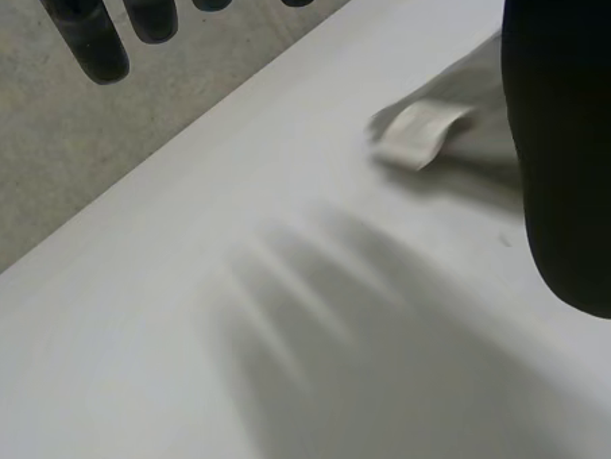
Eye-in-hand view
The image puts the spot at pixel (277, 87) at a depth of 22in.
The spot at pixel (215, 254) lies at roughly 14in from the camera.
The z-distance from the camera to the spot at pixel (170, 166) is 22in.
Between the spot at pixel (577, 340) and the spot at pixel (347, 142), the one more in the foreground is the spot at pixel (577, 340).
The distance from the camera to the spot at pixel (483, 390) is 7in.
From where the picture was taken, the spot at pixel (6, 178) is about 23in away.
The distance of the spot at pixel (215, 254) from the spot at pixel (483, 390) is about 9in.
